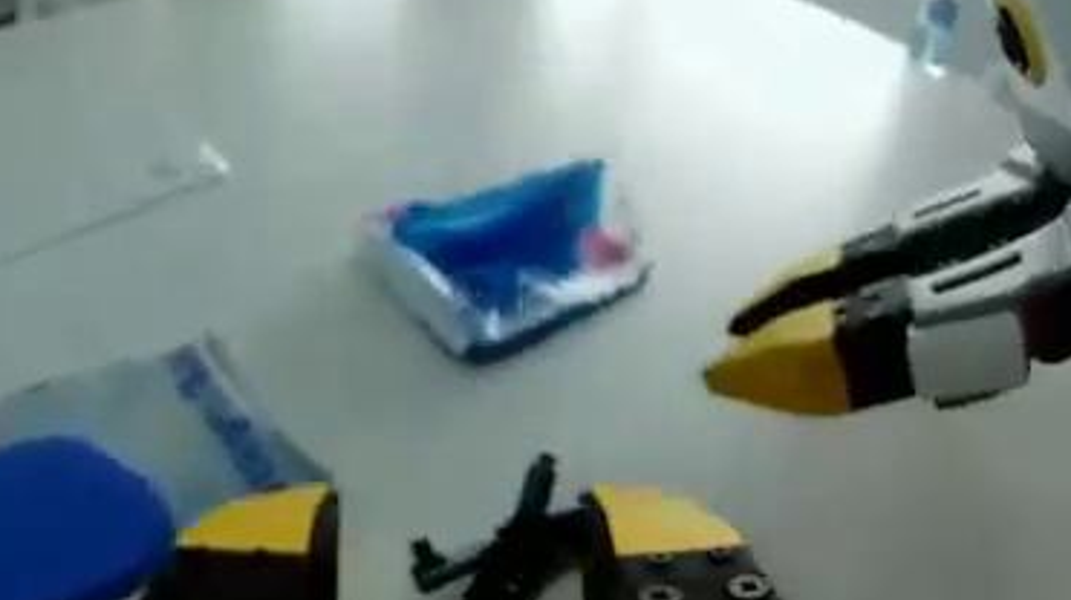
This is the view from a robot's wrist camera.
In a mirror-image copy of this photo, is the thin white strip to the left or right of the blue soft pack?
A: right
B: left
A: right
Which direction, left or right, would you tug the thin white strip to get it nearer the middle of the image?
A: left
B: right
B: right
